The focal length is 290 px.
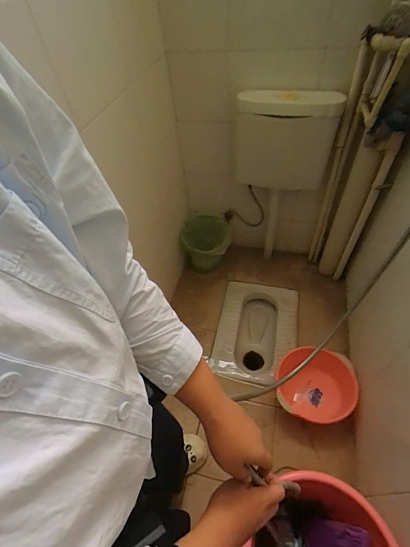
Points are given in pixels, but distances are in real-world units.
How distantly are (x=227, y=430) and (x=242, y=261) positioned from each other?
1.217 m

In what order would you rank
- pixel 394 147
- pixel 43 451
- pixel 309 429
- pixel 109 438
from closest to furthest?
pixel 43 451 → pixel 109 438 → pixel 394 147 → pixel 309 429

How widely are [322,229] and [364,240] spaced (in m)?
0.219

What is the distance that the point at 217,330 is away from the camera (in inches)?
54.33

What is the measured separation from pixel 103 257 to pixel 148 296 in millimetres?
85

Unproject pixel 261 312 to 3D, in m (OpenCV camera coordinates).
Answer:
(0.292, 0.198, 1.490)

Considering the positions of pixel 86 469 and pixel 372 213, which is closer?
pixel 86 469

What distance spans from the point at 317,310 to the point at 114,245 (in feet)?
4.166

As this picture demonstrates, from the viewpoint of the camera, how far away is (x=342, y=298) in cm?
132.9

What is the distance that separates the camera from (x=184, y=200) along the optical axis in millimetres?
1438

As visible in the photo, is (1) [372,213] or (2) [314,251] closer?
(1) [372,213]

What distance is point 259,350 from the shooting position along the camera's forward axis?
140.7cm

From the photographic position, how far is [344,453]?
39.86 inches

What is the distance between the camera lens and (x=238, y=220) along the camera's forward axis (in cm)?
145.3

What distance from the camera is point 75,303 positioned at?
0.192 meters

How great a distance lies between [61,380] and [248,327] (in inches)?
53.60

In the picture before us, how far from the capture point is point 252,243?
1.542 m

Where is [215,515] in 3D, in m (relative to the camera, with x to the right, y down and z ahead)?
(0.012, 0.289, 0.345)

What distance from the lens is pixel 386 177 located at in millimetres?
1031

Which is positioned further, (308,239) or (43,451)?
(308,239)

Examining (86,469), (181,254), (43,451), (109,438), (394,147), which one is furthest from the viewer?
(181,254)

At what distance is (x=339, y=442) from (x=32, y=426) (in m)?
1.174

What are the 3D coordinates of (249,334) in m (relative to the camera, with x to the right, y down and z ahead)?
(0.222, 0.309, 1.461)
